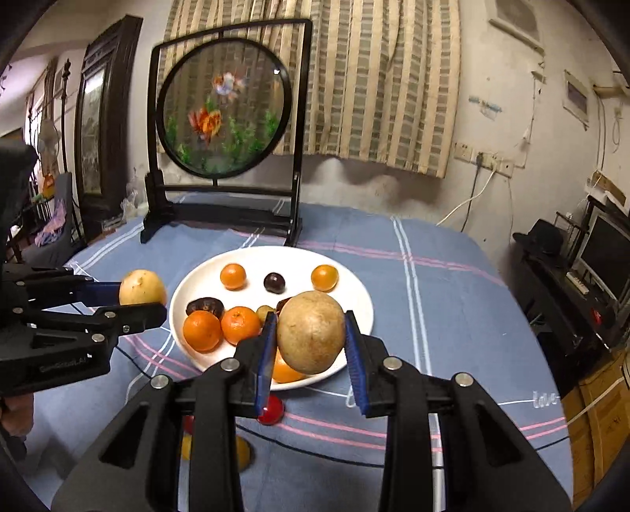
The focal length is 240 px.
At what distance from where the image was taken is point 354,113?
813 millimetres

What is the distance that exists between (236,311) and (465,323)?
311 millimetres

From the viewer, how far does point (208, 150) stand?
419mm

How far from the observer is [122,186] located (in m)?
1.153

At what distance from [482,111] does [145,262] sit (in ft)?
4.275

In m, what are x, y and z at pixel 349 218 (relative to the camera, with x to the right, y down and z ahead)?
(0.090, -0.092, 0.570)

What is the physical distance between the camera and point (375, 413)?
62mm

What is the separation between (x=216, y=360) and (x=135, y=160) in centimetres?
159.8

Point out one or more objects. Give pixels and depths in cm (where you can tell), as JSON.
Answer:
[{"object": "red tomato", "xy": [271, 410]}, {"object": "plate", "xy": [354, 292], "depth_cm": 32.9}]

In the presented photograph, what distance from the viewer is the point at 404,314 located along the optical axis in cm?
31.6

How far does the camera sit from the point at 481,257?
0.465 meters

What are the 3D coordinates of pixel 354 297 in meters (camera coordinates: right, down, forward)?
(0.059, 0.055, 0.324)

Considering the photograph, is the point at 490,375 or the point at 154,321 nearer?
the point at 154,321

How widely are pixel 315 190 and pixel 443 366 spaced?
97.9cm

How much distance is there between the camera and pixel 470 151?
0.835 m

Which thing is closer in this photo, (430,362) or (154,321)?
(154,321)

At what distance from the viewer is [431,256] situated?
0.441m
